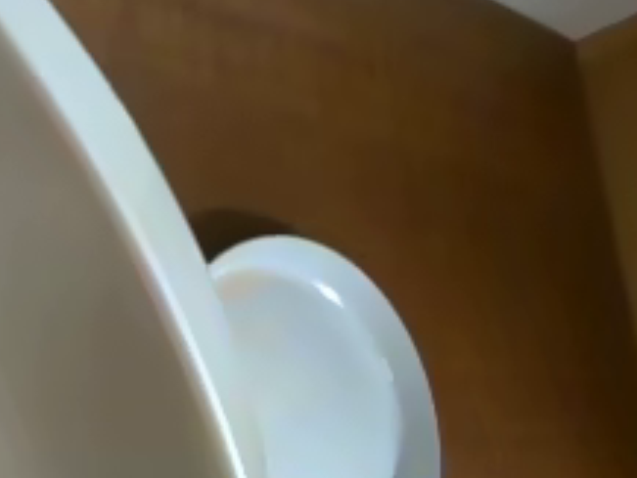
How much distance lies between the surface at (471, 435) and the surface at (582, 174), point to point, in cm? Round it. Spell it out. Answer: thirty centimetres
the depth at the surface at (471, 435), in cm? Round it. Spell it out. Answer: fifty-seven centimetres
Which one is farther, camera-wise: the surface at (312, 57) or the surface at (192, 145)? Answer: the surface at (312, 57)
need distance the surface at (192, 145) to the surface at (400, 388)
Use cm. Round it. Spell it out. Answer: eighteen centimetres
Which one is more distant from the lens: the surface at (400, 388) or the surface at (597, 344)? Answer: the surface at (597, 344)
I'm trying to tell which is farther from the camera, the surface at (300, 353) or the surface at (582, 174). Answer: the surface at (582, 174)
